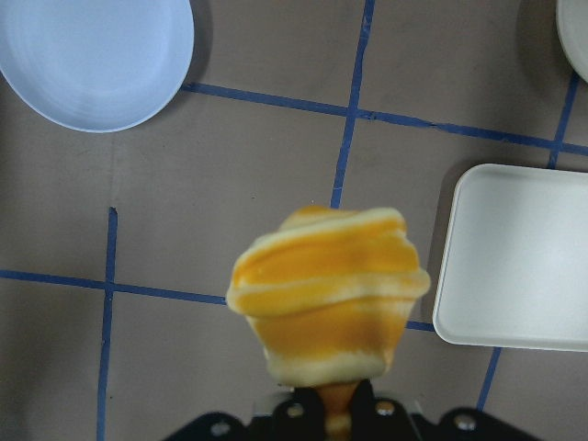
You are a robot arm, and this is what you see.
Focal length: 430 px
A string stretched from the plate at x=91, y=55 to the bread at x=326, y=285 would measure 42.1 cm.
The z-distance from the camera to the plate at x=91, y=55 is 43.9 cm.
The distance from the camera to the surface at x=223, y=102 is 45.7 cm.
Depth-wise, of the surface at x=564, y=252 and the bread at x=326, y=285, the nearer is the bread at x=326, y=285.
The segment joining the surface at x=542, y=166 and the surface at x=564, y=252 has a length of 10.8 cm.
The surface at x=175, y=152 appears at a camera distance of 46.8 cm.
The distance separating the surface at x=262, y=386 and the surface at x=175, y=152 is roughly 30.4 cm.
